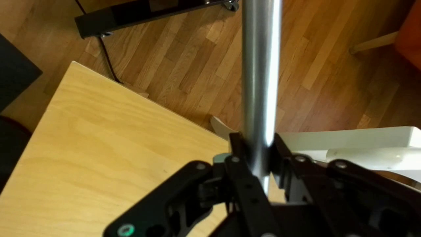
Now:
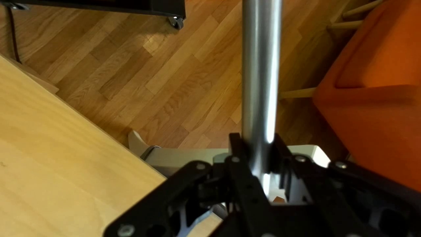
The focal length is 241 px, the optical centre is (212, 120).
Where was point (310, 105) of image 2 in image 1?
[392, 53]
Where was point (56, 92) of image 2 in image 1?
[148, 97]
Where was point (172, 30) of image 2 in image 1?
[229, 13]
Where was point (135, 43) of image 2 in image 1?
[199, 37]
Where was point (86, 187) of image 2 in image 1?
hidden
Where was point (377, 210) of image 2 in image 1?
on the gripper
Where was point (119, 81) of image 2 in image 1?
[193, 75]
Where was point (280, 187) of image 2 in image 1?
moved
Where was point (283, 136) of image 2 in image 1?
[363, 92]
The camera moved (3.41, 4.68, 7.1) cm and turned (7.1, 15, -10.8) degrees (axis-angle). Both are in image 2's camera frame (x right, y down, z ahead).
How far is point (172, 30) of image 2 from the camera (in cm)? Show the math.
In image 1: (229, 13)
Lens distortion: small
Corrected for the turn = (229, 13) rotated by (-7.1, -15, 10.8) degrees = (183, 46)
Disparity in y = 46 - 30 = 16 px
Pixels from centre = 46 - 120 = -74 px
Depth = (focal length * move down - pixels from centre * move ahead) / disparity = (241 * 4.68 - (-74) * 7.1) / 16 = (1127.88 - (-525.4)) / 16 = 1653.28 / 16 = 103.3 cm
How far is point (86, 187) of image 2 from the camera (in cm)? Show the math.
In image 1: hidden, so can't triangulate
Depth ~ 26.8 cm
